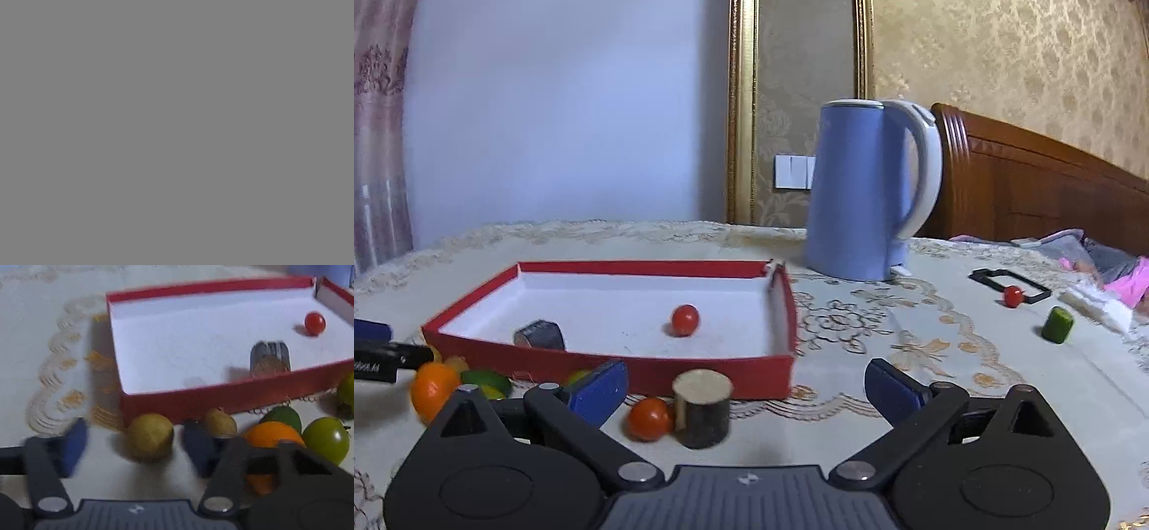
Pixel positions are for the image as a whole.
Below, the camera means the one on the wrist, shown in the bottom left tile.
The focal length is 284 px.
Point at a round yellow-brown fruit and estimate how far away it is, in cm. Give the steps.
Location: (151, 435)
Edges: (125, 438), (173, 438)
Size in pixels = 173 - 125 = 48 px
Actual size ~ 3.0 cm
Depth = focal length * actual size / size in pixels = 284 * 3.0 / 48 = 17.8 cm
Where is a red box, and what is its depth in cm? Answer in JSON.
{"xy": [257, 392], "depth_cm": 18.6}
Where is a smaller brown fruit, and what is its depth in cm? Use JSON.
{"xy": [221, 422], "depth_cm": 16.6}
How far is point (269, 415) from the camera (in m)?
0.161
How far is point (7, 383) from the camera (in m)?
0.252
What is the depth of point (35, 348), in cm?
30.5
